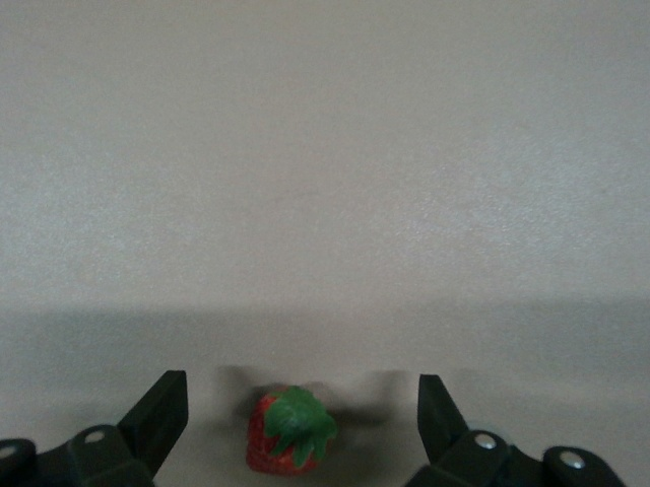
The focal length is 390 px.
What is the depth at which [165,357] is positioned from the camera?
0.541ft

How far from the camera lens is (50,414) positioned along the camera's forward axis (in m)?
0.164

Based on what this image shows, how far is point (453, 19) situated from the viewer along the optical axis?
0.172 metres

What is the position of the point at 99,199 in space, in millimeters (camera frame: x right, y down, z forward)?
(-100, -21, 170)

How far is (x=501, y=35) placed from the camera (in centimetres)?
17.1

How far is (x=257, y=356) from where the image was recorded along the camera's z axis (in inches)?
6.46

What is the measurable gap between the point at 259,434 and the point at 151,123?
136mm

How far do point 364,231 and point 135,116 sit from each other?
0.113 meters

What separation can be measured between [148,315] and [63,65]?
0.389 ft

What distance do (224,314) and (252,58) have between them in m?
0.112

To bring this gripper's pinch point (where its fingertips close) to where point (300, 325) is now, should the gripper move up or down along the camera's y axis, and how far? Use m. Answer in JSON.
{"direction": "up", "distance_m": 0.030}

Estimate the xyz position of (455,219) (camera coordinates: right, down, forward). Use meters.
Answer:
(0.054, -0.012, 0.166)

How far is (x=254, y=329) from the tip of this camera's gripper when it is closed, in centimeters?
3.5

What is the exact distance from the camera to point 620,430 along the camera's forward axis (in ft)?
0.522

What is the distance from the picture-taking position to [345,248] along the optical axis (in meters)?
0.167

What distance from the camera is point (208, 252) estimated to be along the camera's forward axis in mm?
168

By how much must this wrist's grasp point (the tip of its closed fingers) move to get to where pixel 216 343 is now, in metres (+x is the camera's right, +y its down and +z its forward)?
(-0.036, -0.022, 0.001)

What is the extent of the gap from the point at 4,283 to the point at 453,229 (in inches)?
7.64

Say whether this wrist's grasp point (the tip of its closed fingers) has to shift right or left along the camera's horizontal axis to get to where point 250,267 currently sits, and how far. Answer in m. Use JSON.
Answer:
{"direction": "left", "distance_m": 0.023}

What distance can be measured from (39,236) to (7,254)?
15mm

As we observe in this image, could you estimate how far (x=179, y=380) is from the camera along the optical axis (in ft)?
0.472

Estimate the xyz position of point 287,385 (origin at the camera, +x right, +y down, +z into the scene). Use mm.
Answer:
(-17, 57, 163)
